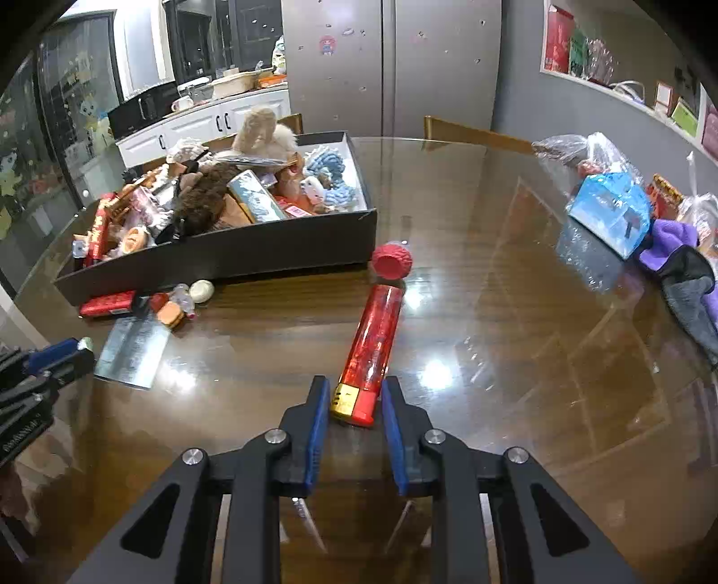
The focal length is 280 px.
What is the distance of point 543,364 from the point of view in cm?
13.7

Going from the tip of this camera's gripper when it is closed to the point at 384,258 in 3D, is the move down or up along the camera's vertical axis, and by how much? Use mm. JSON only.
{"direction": "up", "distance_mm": 67}

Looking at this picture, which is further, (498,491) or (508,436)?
(508,436)

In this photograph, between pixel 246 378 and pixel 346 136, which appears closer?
pixel 246 378

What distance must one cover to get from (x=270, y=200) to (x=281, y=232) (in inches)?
1.44

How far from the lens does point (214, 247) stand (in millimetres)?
157

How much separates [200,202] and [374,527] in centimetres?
20.2

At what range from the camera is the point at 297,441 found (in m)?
0.076

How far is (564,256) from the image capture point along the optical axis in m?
0.201

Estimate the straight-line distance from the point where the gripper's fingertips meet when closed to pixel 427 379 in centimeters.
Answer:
3.8

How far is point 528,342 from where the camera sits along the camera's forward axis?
14.7cm

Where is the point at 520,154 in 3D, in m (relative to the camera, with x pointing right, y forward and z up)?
(0.316, 0.390, 0.295)

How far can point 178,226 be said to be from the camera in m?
0.141

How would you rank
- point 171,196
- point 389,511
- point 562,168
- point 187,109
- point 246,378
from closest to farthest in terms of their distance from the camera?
1. point 389,511
2. point 246,378
3. point 171,196
4. point 562,168
5. point 187,109

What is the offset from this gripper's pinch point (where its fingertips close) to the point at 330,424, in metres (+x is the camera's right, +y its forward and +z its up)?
(-0.012, -0.004, -0.019)

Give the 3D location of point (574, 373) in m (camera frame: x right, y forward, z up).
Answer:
(0.141, 0.131, -0.040)

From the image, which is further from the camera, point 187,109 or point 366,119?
point 187,109

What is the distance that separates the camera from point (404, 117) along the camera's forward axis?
3.133 feet

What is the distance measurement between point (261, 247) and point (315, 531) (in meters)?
0.160

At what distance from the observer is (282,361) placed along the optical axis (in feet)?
0.482

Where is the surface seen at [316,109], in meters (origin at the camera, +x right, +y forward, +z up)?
(-0.157, 0.928, 0.841)

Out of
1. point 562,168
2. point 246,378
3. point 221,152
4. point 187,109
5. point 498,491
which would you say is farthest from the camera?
point 187,109

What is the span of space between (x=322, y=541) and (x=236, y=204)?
0.195m

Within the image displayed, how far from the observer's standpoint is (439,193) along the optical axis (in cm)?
26.2

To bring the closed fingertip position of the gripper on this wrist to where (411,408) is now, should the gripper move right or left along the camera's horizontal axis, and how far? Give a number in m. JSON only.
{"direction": "right", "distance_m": 0.020}

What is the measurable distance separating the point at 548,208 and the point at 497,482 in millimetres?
328

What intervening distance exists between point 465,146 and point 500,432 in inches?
17.58
